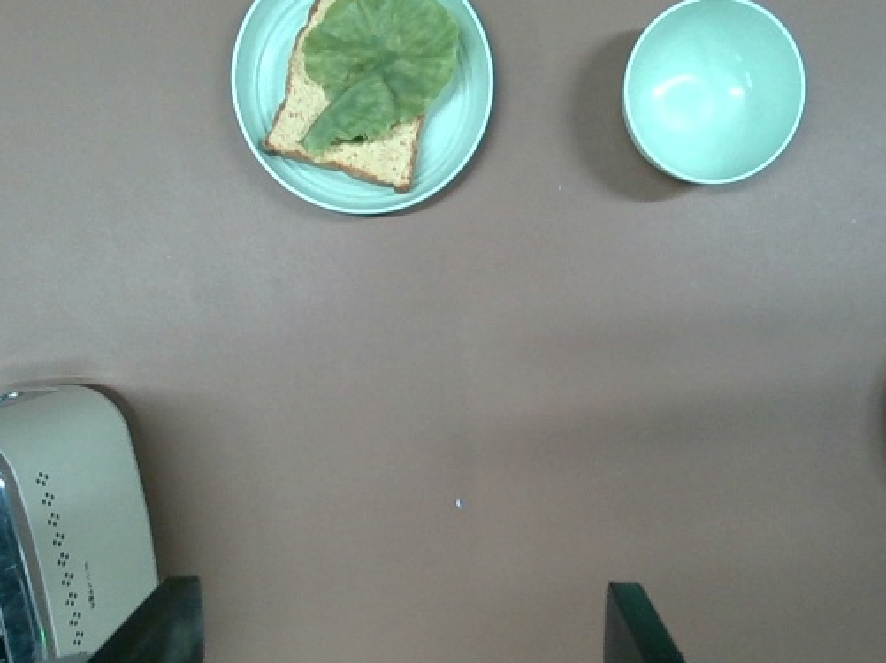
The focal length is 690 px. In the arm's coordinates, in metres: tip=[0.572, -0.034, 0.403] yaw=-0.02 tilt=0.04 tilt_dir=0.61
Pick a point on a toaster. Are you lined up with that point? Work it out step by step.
Toaster: pixel (15, 556)
Where the gripper would land: (422, 404)
Error right in the picture ≈ -0.236 m
Error up in the picture ≈ -0.063 m
Picture right, in the arm's axes = (cos(yaw), sin(yaw)) = (cos(-0.02), sin(-0.02)) = (1.000, -0.020)
Picture up, in the arm's axes = (-sin(yaw), cos(yaw)) = (0.020, 1.000)
Move = error right × picture right + error up × picture up = -0.236 × (1.000, -0.020) + (-0.063) × (0.020, 1.000) = (-0.237, -0.058) m
Goal = tip + move = (0.572, -0.034) + (-0.237, -0.058) = (0.335, -0.092) m
Length of the move = √((-0.237)² + (-0.058)²) = 0.244 m
Lined up (within 0.02 m)? 0.244 ≥ 0.02, so no
